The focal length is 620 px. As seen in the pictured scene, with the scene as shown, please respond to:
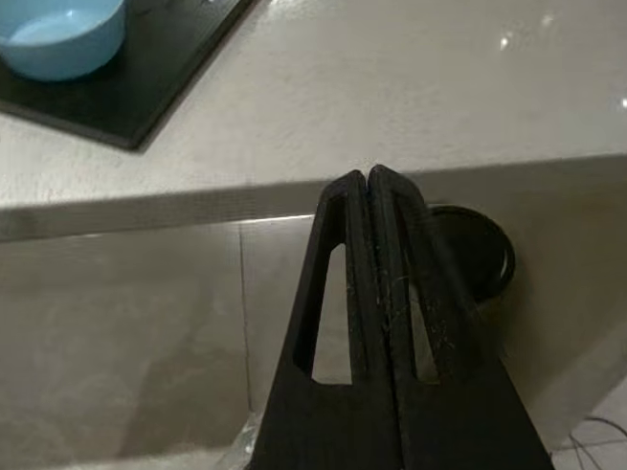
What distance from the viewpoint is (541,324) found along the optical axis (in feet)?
3.33

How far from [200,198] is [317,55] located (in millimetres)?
178

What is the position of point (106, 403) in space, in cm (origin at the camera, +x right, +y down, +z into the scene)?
(-40.2, 32.8, 122.4)

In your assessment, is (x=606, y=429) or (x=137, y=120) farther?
(x=606, y=429)

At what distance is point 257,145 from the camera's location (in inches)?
18.56

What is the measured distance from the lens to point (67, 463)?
3.795 ft

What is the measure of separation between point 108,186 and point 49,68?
126 mm

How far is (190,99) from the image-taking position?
1.645 ft

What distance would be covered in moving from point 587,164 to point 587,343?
1.616 ft

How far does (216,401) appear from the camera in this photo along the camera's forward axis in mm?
1228

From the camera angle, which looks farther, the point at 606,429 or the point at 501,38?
the point at 606,429

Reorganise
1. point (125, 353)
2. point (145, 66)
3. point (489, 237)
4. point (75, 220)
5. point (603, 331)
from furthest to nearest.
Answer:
1. point (125, 353)
2. point (489, 237)
3. point (603, 331)
4. point (145, 66)
5. point (75, 220)

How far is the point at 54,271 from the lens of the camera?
1.40 m

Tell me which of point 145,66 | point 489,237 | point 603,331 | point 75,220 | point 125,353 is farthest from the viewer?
point 125,353

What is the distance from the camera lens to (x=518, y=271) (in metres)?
1.10

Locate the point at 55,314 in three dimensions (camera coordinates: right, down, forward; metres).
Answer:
(-0.549, 0.169, 1.336)

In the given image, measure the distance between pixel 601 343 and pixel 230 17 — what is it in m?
0.65

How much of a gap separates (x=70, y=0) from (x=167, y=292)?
0.90 meters

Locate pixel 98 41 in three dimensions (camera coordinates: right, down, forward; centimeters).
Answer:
(-17.2, -15.5, 49.1)

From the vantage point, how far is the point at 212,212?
1.488ft

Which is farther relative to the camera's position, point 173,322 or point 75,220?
point 173,322

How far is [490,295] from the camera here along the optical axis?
1.01m

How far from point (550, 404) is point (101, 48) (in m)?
0.88
